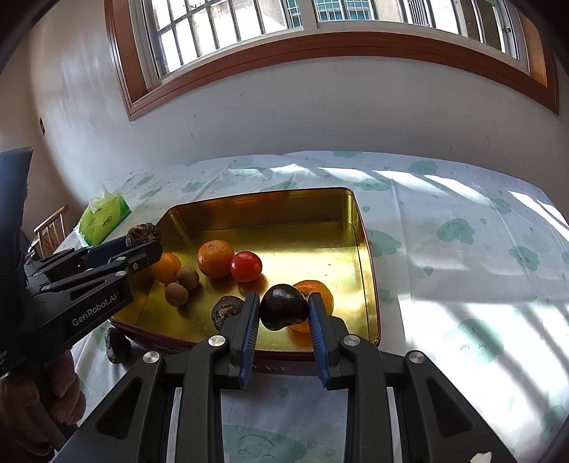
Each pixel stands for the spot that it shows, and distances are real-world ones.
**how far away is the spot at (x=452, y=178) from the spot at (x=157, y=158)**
98.8 centimetres

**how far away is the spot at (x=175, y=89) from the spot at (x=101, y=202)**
45.7 centimetres

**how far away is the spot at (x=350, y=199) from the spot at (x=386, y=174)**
16.7 centimetres

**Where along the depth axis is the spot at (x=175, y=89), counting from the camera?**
55.3 centimetres

